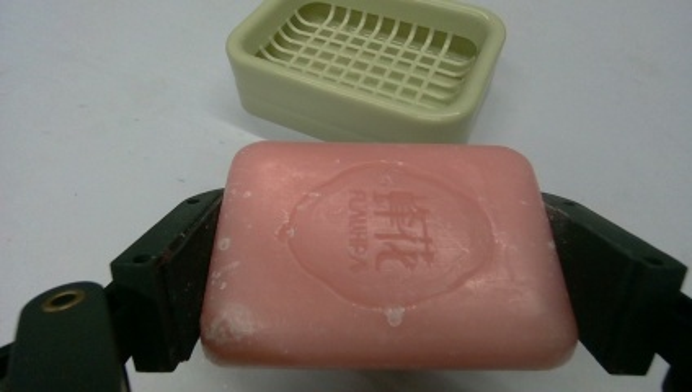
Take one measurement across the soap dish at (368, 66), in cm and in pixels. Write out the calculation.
Actual size ≈ 11.7 cm
Opposite edges: (232, 67), (491, 72)
Apparent size = √((491 - 232)² + (72 - 67)²) = 259 px
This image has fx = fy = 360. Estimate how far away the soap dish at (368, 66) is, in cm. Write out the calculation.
Distance from the camera = focal length · actual size / apparent size = 360 · 11.7 / 259 = 16.3 cm
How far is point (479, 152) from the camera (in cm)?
8.7
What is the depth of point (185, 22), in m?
0.234
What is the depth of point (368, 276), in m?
0.070
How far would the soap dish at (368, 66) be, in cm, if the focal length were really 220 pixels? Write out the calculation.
Distance from the camera = focal length · actual size / apparent size = 220 · 11.7 / 259 = 9.9 cm
